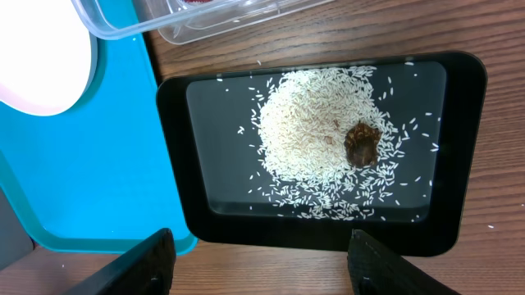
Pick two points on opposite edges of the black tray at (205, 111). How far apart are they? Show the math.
Real size ~ 27.3 cm
Edges: (175, 176), (473, 150)
Apparent size = sqrt((473 - 175)**2 + (176 - 150)**2) = 299 px
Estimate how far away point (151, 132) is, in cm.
31.3
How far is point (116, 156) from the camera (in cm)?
33.8
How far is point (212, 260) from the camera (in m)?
0.370
